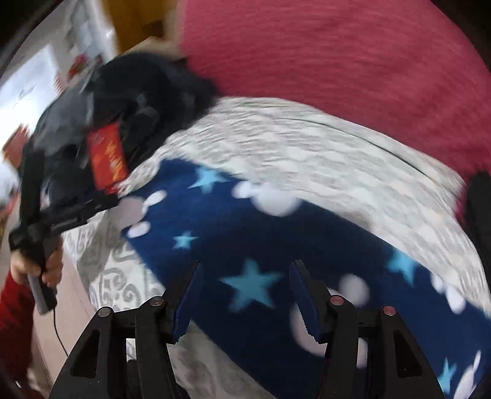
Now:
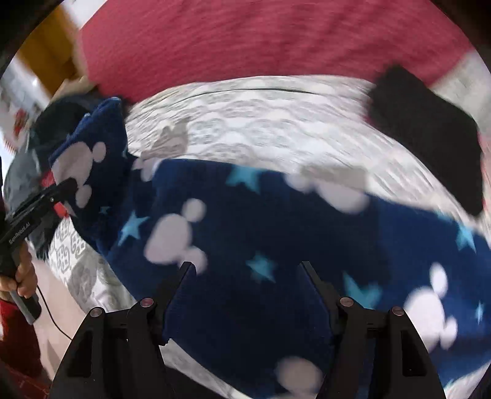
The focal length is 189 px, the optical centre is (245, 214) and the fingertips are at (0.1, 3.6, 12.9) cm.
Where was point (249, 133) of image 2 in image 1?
[378, 198]
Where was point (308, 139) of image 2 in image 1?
[422, 224]
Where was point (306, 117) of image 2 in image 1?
[424, 200]
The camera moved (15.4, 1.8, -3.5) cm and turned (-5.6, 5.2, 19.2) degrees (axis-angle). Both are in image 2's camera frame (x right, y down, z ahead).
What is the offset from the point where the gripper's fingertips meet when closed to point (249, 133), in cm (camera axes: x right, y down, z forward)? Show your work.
Same point in image 1: (378, 198)
Lens distortion: too large to triangulate
Estimated depth ≈ 28.0 cm
Right of the camera ≈ 0.5 cm
Down from the camera ≈ -12.9 cm
Offset = (right, down, depth) - fingertips = (0.5, -12.9, 28.0) - (0.1, 3.6, 12.9) = (0.4, -16.5, 15.1) cm
If I closed now, would that point be between the fingertips? no
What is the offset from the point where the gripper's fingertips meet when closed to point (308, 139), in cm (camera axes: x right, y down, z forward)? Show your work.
Same point in image 1: (422, 224)
Lens distortion: too large to triangulate
Estimated depth ≈ 25.1 cm
Right of the camera ≈ 9.2 cm
Down from the camera ≈ -11.0 cm
Offset = (right, down, depth) - fingertips = (9.2, -11.0, 25.1) - (0.1, 3.6, 12.9) = (9.1, -14.6, 12.2) cm
If I closed now, would that point be between the fingertips? no
